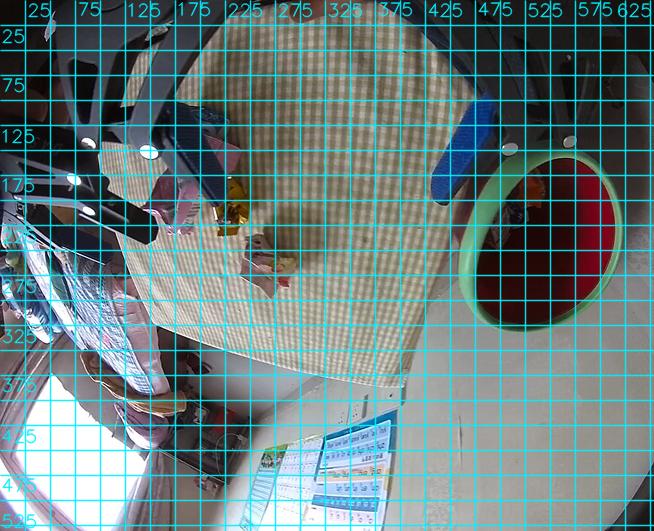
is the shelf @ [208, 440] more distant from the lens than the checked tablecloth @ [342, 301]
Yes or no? Yes
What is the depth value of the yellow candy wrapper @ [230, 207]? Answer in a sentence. The camera sees the yellow candy wrapper @ [230, 207] at a depth of 25.4 centimetres.
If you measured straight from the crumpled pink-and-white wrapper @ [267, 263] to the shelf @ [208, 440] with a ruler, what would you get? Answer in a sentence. The distance separating the crumpled pink-and-white wrapper @ [267, 263] and the shelf @ [208, 440] is roughly 247.6 centimetres.
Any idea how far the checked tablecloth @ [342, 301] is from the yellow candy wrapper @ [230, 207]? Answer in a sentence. distance from the checked tablecloth @ [342, 301] to the yellow candy wrapper @ [230, 207] is roughly 17.8 centimetres
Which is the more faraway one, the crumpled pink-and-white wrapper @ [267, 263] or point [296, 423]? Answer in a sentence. Between the crumpled pink-and-white wrapper @ [267, 263] and point [296, 423], the greater distance from the camera belongs to point [296, 423].
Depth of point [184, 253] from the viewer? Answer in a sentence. From where the picture was taken, point [184, 253] is about 33.3 centimetres away.
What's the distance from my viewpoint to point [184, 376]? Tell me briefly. Point [184, 376] appears at a camera distance of 164.3 centimetres.
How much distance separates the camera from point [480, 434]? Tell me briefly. Looking through the camera, point [480, 434] is about 32.0 centimetres away.
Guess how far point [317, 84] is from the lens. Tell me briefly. Looking through the camera, point [317, 84] is about 18.0 centimetres away.
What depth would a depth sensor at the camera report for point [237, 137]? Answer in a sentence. Relative to the camera, point [237, 137] sits at a depth of 22.3 centimetres.
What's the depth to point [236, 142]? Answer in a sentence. Relative to the camera, point [236, 142] sits at a depth of 22.6 centimetres.
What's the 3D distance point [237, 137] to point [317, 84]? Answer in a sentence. The real-world distance between point [237, 137] and point [317, 84] is approximately 10.0 centimetres.
